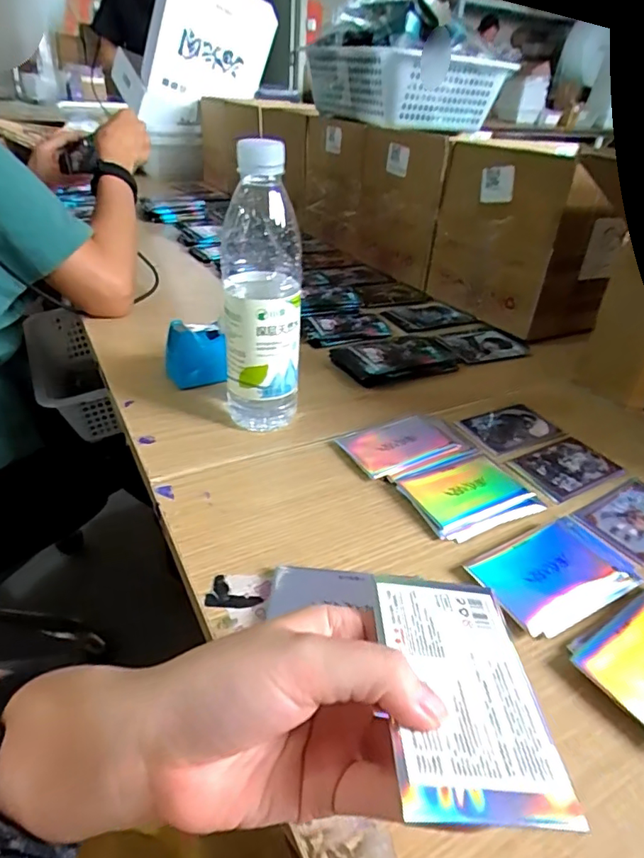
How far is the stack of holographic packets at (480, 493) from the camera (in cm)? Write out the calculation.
Edges: (396, 484), (545, 507)
True size ≈ 12.0 cm
Size in pixels = √((545 − 396)² + (507 − 484)²) = 151 px
Focal length ≈ 520 px
Distance from the camera = focal length × true size / size in pixels = 520 × 12.0 / 151 = 41.3 cm
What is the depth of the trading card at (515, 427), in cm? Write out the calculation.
Edges: (455, 423), (562, 434)
True size ≈ 10.3 cm
Size in pixels = √((562 − 455)² + (434 − 423)²) = 108 px
Distance from the camera = focal length × true size / size in pixels = 520 × 10.3 / 108 = 49.6 cm
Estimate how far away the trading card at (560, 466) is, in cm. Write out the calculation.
Edges: (511, 463), (623, 471)
True size ≈ 9.9 cm
Size in pixels = √((623 − 511)² + (471 − 463)²) = 112 px
Distance from the camera = focal length × true size / size in pixels = 520 × 9.9 / 112 = 46.0 cm
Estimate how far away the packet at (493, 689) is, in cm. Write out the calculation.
Edges: (464, 588), (496, 827)
True size ≈ 9.0 cm
Size in pixels = √((496 − 464)² + (827 − 588)²) = 241 px
Distance from the camera = focal length × true size / size in pixels = 520 × 9.0 / 241 = 19.4 cm
